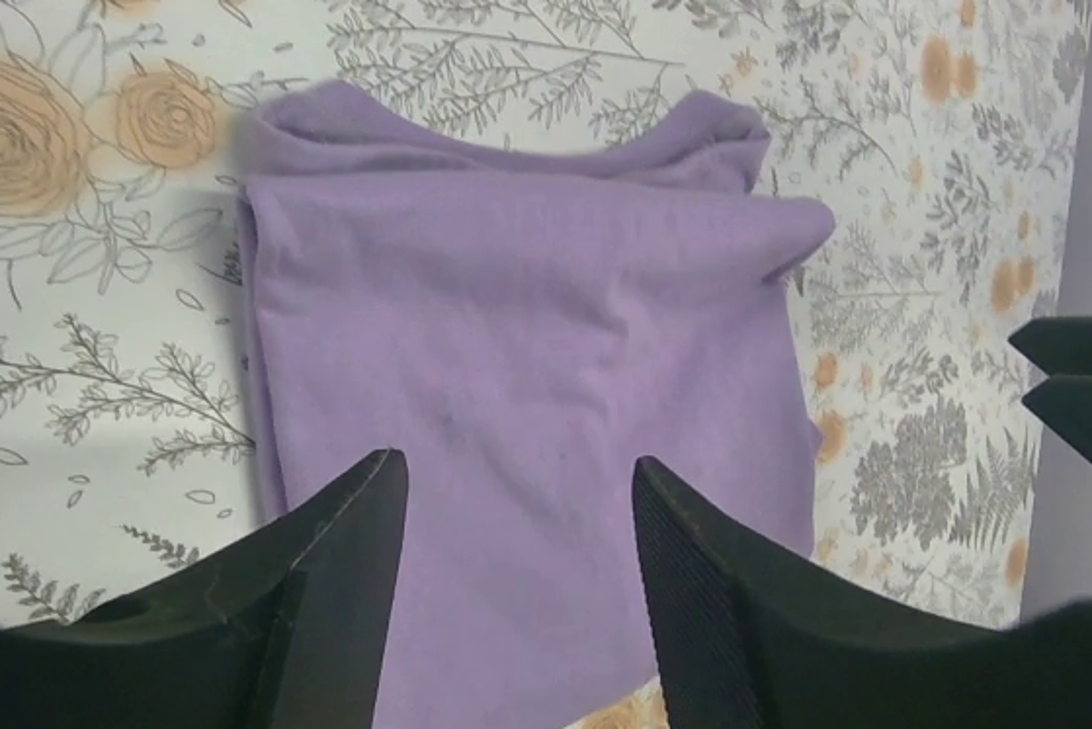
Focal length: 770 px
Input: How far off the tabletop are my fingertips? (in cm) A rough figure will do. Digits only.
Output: 12
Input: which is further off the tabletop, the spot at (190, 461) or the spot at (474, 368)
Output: spot at (474, 368)
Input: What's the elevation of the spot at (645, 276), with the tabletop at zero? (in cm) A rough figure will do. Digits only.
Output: 4
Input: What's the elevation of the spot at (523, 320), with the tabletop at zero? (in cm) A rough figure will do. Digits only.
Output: 3
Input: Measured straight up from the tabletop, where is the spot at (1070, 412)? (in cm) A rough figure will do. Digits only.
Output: 16
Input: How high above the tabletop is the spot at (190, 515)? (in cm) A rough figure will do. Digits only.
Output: 0
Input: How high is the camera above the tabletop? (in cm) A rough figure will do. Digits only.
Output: 24
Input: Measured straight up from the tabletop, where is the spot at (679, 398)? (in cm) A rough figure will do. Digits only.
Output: 3
